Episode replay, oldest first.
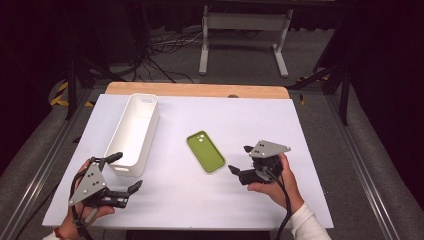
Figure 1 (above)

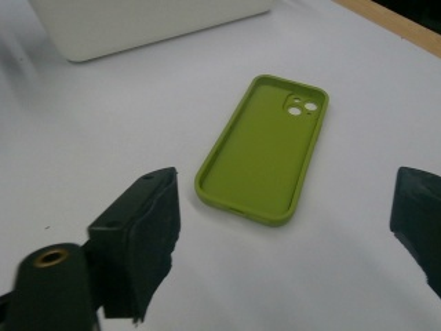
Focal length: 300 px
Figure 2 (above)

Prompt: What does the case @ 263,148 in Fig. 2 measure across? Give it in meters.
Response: Around 0.077m.

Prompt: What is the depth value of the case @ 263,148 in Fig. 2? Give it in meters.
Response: Around 0.251m.

